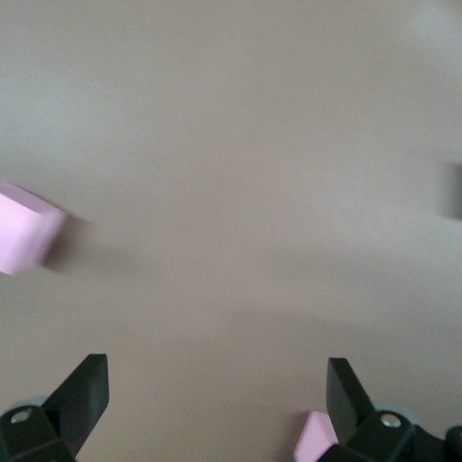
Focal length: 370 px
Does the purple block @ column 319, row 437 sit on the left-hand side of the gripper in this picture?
No
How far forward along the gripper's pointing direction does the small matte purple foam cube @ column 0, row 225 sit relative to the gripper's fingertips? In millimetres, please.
About 165 mm
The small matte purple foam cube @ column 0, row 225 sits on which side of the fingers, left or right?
Left
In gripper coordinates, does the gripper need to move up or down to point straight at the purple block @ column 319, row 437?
Down
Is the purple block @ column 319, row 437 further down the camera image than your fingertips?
Yes
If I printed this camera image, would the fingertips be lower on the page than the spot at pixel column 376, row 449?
No
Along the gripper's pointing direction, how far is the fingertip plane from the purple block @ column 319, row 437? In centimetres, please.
About 23 cm
